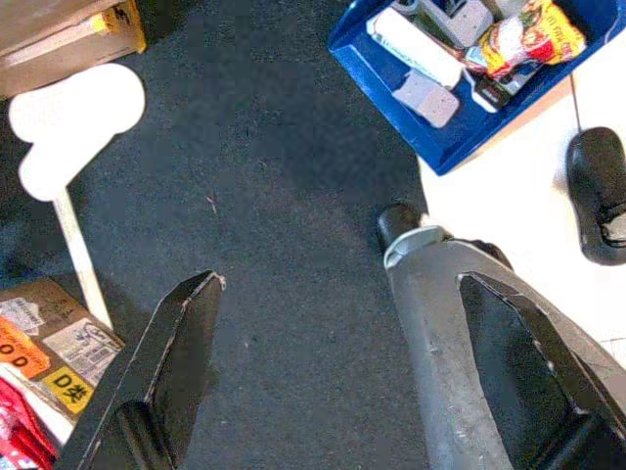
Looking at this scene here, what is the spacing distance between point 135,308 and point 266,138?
0.400 m

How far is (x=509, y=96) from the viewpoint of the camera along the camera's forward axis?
546 mm

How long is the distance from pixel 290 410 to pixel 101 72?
661 mm

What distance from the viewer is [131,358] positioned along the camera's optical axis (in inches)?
2.82

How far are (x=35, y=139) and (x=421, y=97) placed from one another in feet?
2.144

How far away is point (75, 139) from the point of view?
677mm

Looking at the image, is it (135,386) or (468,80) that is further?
(468,80)

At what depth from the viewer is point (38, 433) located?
0.625 meters

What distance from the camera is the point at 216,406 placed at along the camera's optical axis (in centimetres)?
74.2

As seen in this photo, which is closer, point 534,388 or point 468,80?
point 534,388

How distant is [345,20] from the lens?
56.1 cm

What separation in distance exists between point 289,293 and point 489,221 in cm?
34.3

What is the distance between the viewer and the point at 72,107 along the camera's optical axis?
665 mm

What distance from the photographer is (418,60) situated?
0.550m

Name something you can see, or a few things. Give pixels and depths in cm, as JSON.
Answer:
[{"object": "dark mat", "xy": [265, 195], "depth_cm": 65.5}]

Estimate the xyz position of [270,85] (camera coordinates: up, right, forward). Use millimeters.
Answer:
(238, -69, 625)

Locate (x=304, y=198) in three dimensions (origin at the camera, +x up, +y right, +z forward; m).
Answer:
(0.062, -0.015, 0.646)

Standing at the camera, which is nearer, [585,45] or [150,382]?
[150,382]
